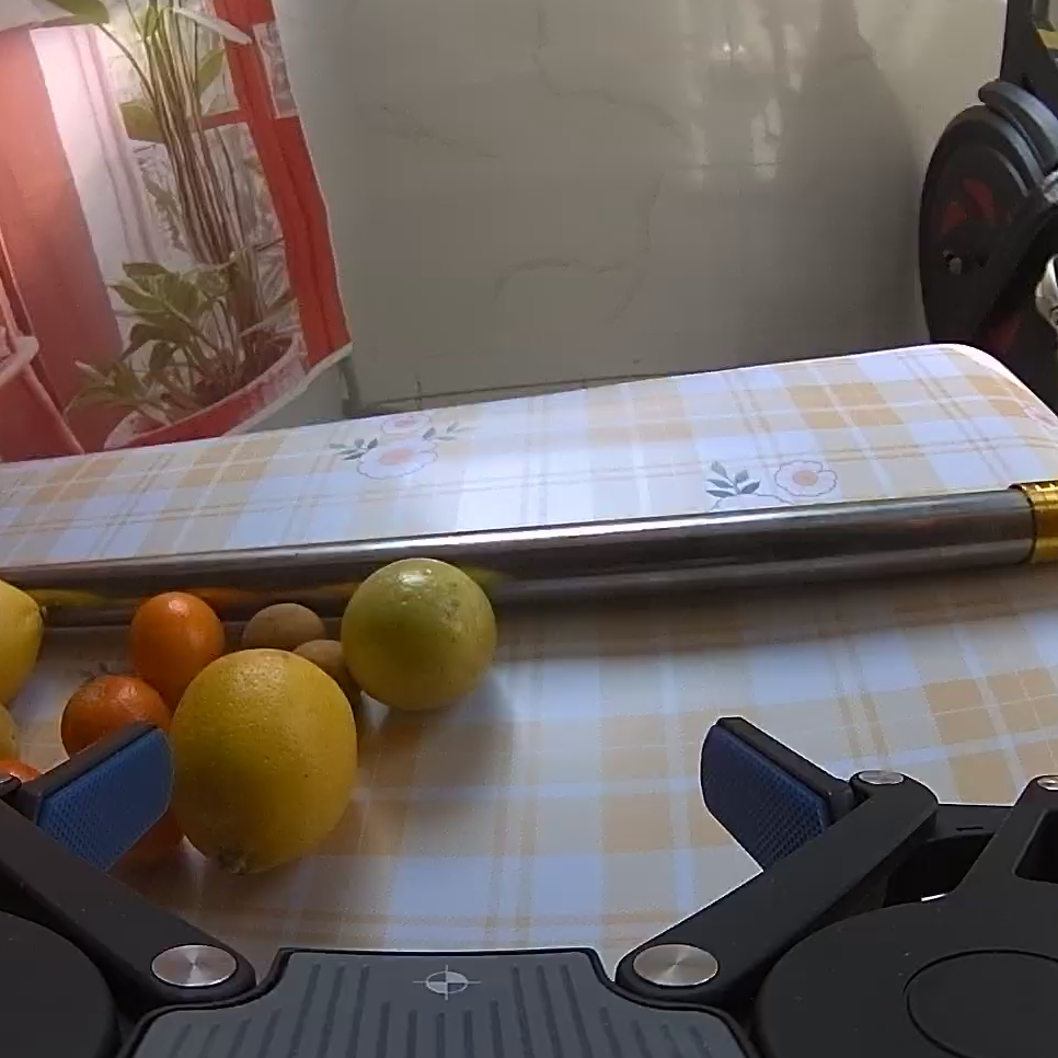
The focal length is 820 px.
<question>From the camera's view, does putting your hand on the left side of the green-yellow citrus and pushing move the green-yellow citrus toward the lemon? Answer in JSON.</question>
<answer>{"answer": "no"}</answer>
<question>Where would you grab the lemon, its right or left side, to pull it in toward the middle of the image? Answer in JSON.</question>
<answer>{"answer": "right"}</answer>
